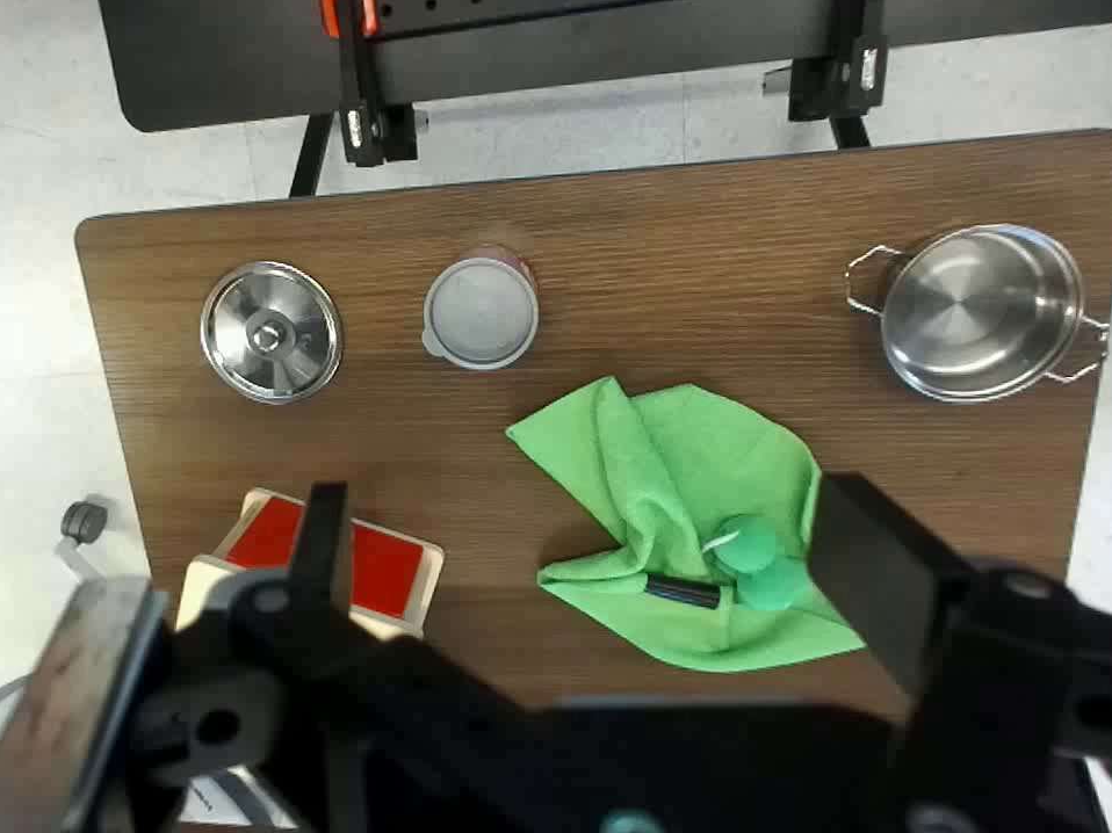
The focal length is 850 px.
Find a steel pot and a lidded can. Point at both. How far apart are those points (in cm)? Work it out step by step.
Steel pot: at (980, 311), depth: about 49.7 cm
Lidded can: at (481, 311), depth: about 50.9 cm
Difference in the image plane: about 29.1 cm
Depth difference = 50.9 - 49.7 = 1.2 cm
Straight-line distance = sqrt(difference in the image plane^2 + depth difference^2) = sqrt(29.1^2 + 1.2^2) = 29.1 cm
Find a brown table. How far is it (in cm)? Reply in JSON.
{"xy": [686, 252], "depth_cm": 52.5}
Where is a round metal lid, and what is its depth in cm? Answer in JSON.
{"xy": [269, 333], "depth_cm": 58.7}
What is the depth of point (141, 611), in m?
0.108
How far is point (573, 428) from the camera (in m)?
0.572
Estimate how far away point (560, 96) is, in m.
1.147
